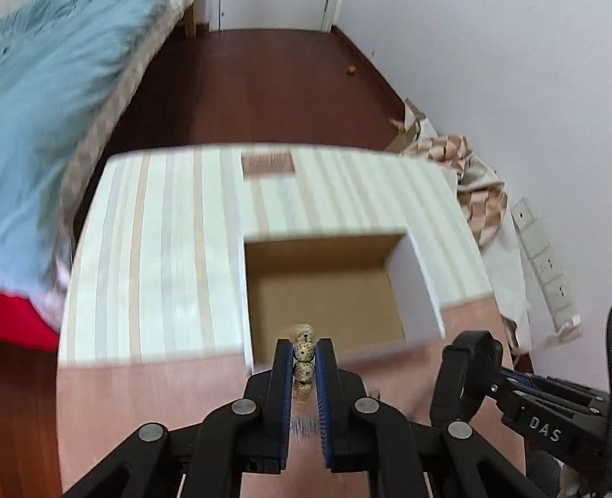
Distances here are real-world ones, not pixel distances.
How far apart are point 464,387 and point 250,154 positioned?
0.404 m

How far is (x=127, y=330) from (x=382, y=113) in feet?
4.823

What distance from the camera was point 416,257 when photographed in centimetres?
29.8

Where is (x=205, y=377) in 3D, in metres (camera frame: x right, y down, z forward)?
(-0.100, 0.126, 0.269)

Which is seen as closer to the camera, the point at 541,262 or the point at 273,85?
the point at 541,262

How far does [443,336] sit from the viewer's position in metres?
0.254

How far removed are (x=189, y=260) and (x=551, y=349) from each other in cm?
95.4

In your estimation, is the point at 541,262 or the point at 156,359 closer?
the point at 156,359

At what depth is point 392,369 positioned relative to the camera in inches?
11.88

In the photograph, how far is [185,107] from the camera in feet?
3.933

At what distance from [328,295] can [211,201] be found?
194 mm

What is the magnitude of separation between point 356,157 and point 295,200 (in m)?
0.142

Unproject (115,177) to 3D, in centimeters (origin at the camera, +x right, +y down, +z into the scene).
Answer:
(-28.4, -11.2, 37.9)

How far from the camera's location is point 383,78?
1.460 m

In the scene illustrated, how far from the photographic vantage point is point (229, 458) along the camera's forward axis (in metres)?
0.051

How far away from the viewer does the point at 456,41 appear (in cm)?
85.2

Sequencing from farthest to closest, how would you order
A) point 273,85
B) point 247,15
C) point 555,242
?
point 247,15 > point 273,85 > point 555,242

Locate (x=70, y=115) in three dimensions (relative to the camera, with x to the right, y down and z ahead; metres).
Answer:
(-0.363, -0.216, 0.327)

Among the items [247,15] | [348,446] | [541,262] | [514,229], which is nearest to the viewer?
[348,446]

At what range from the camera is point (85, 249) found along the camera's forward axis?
0.314 m

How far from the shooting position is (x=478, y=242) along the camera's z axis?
2.402 ft

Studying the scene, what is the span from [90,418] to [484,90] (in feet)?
4.143

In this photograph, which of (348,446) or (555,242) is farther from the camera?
(555,242)
